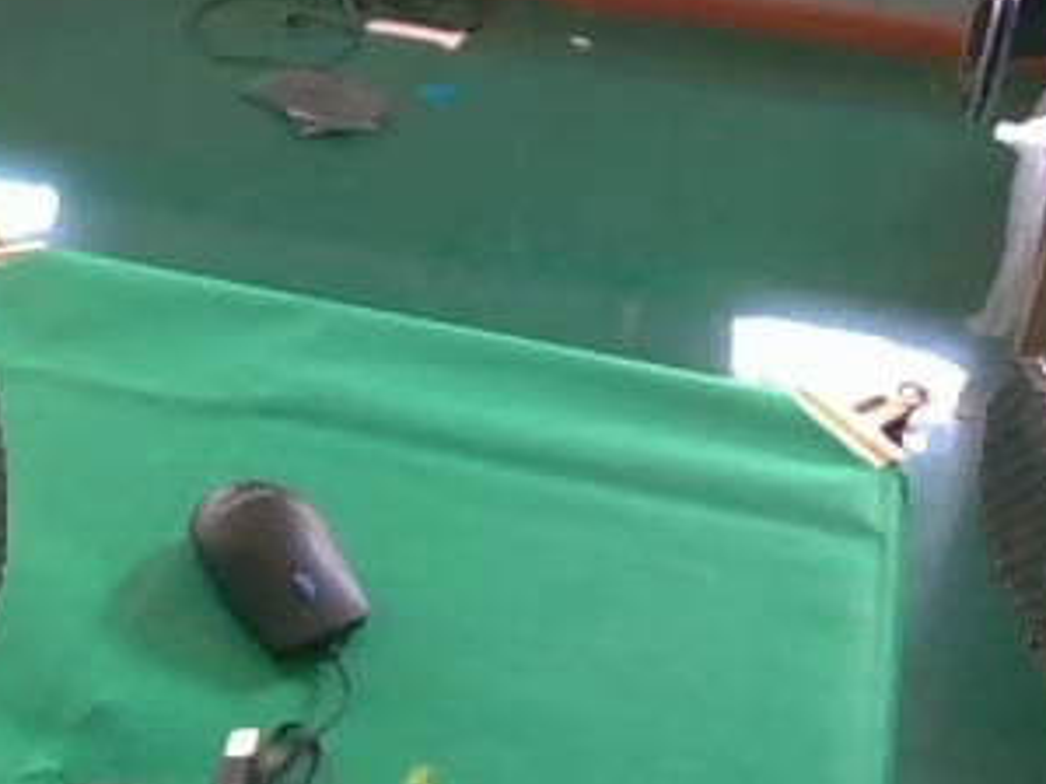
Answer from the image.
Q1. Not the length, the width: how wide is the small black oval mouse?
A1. 6.0 centimeters

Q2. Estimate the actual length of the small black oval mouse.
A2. 9.3 centimeters

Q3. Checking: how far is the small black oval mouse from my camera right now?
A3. 70.0 centimeters

